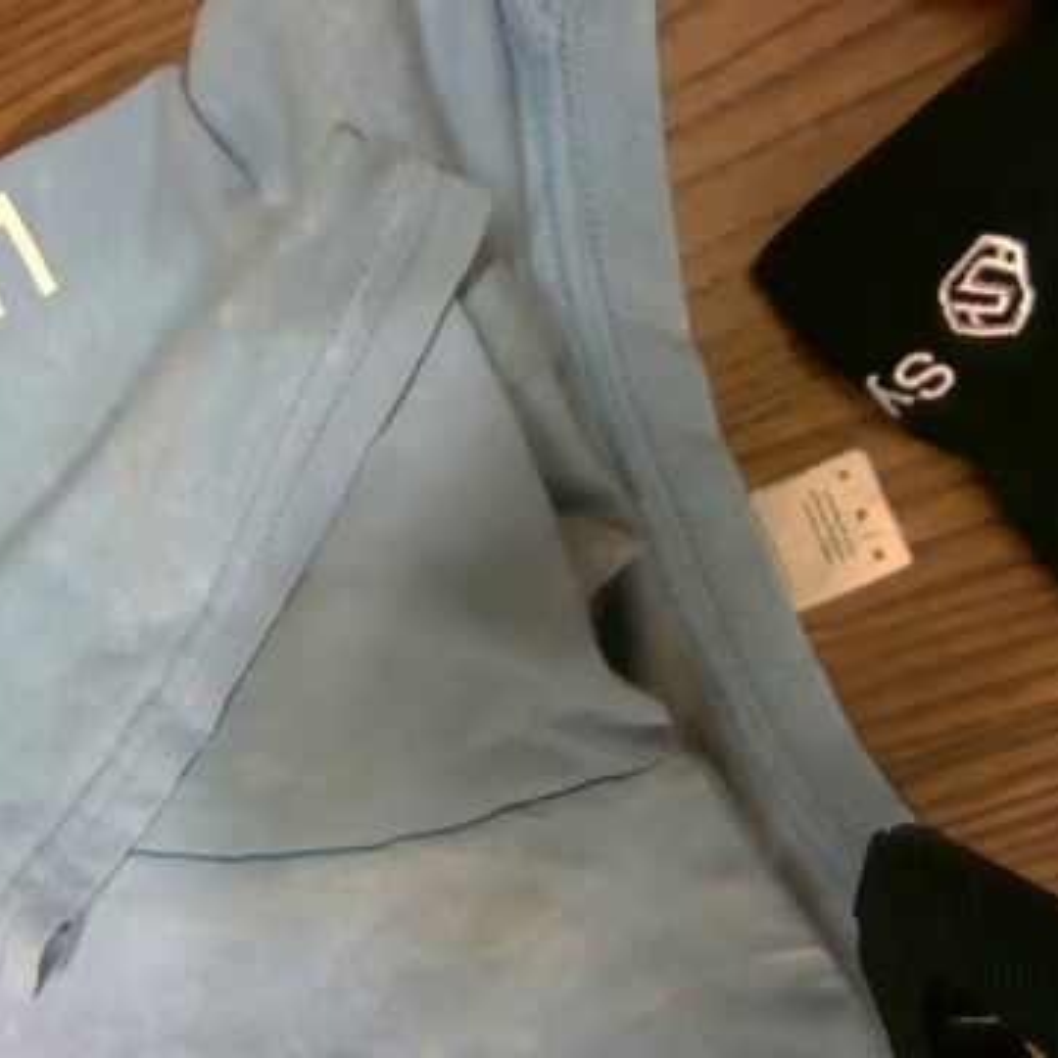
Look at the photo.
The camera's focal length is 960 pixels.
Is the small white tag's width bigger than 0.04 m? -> nope
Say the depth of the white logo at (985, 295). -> approximately 0.17 m
